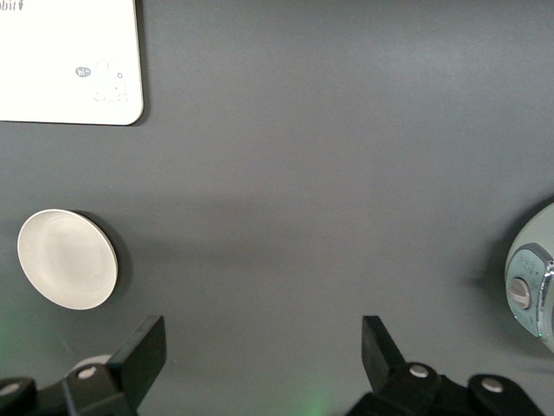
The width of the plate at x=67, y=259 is 7.7 inches.
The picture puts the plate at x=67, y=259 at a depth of 24.8 inches.
